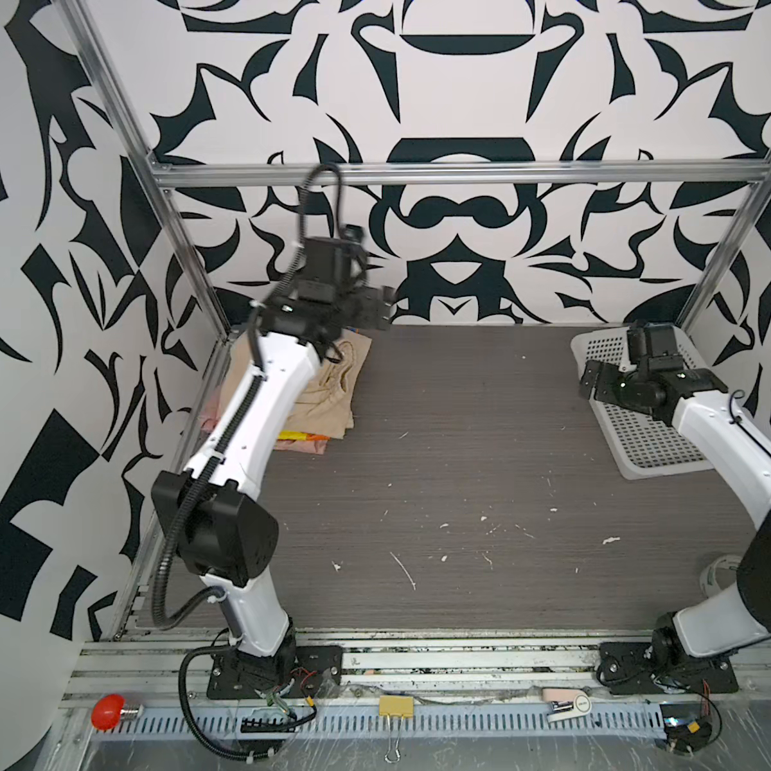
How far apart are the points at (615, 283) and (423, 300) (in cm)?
47.5
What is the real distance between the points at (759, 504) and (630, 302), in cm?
84.3
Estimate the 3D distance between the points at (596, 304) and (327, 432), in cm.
74.9
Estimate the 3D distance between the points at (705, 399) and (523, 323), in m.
0.72
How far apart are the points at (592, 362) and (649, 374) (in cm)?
15.0
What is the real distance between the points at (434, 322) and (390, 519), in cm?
55.1
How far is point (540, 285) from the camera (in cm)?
120.6
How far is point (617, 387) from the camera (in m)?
0.78
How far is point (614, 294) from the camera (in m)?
1.23
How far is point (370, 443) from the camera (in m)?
1.02
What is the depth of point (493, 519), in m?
0.92
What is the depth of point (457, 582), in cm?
84.7
